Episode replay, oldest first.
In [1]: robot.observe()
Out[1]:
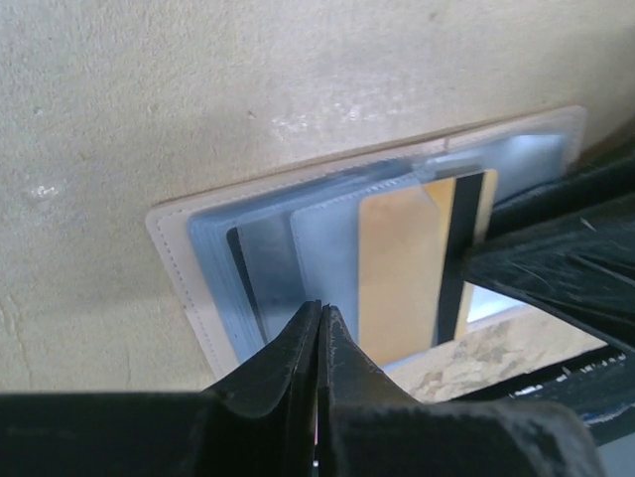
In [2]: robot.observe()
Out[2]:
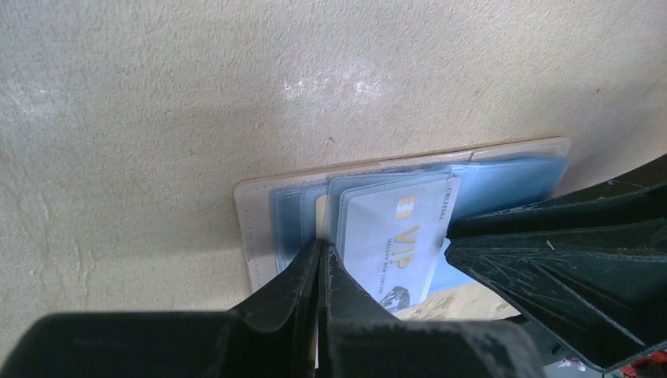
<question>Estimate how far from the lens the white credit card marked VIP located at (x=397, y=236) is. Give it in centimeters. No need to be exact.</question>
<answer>approx. 16 centimeters</answer>
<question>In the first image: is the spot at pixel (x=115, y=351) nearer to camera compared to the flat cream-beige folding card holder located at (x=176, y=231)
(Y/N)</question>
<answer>N</answer>
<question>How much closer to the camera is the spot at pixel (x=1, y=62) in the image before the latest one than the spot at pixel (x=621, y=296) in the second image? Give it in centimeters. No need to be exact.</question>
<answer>3 centimeters</answer>
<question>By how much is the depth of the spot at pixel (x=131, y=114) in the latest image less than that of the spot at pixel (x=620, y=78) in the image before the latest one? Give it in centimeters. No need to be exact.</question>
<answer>5 centimeters</answer>
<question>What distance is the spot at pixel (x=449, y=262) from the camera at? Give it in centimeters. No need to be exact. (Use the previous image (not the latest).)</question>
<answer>approx. 17 centimeters</answer>
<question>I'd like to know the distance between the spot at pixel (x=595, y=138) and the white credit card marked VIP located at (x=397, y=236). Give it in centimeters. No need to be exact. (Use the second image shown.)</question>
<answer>approx. 12 centimeters</answer>
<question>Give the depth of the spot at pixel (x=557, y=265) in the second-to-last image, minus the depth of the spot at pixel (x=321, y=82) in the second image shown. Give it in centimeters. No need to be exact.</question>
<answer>3 centimeters</answer>
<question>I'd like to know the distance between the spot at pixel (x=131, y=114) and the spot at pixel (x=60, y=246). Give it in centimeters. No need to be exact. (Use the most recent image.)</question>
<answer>approx. 6 centimeters</answer>
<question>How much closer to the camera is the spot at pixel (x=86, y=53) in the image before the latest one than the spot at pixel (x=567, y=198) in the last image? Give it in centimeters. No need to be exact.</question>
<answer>5 centimeters</answer>
